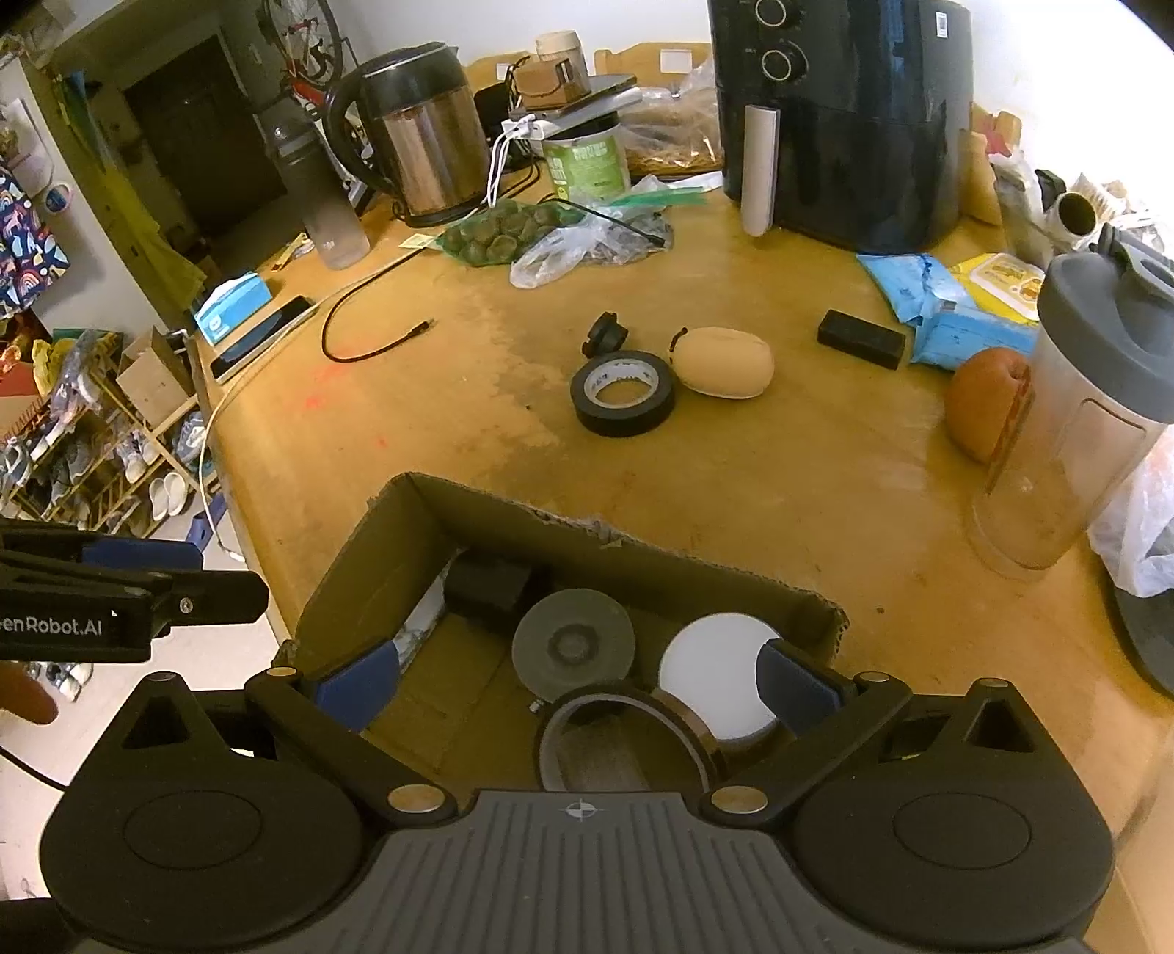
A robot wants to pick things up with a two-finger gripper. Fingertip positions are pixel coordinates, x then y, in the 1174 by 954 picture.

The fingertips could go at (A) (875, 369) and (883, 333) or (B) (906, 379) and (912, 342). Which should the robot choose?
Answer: A

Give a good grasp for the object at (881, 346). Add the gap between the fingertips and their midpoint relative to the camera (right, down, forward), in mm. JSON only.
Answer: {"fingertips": [[837, 368], [859, 314]], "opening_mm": 78, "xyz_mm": [212, -134, 381]}

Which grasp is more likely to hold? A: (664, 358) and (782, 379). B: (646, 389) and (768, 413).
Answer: A

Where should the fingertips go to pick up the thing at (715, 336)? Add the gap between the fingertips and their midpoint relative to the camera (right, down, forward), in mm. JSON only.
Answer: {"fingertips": [[664, 361], [779, 388]], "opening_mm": 86, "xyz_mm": [98, -96, 369]}

